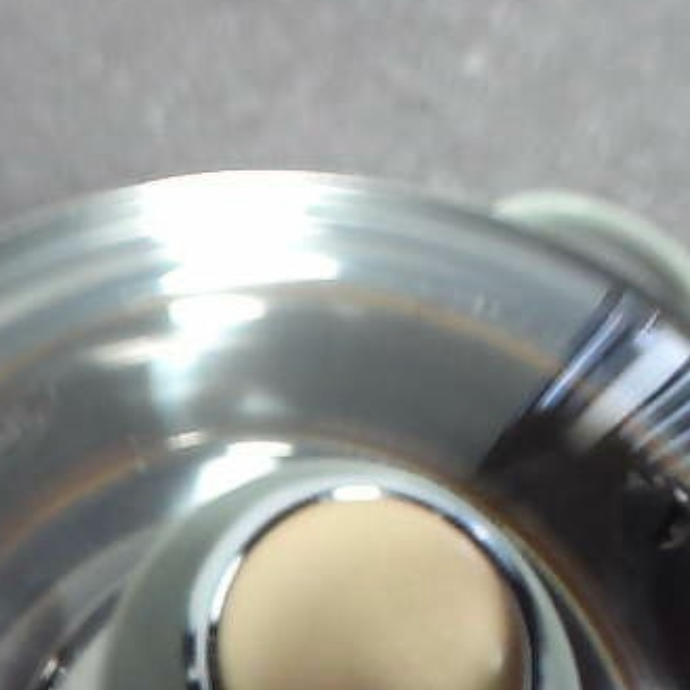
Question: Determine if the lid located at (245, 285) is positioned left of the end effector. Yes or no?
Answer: yes

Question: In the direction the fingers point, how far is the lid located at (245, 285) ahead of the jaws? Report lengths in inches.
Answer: 3.8 inches

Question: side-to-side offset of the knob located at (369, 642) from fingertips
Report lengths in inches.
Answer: right: 0.3 inches

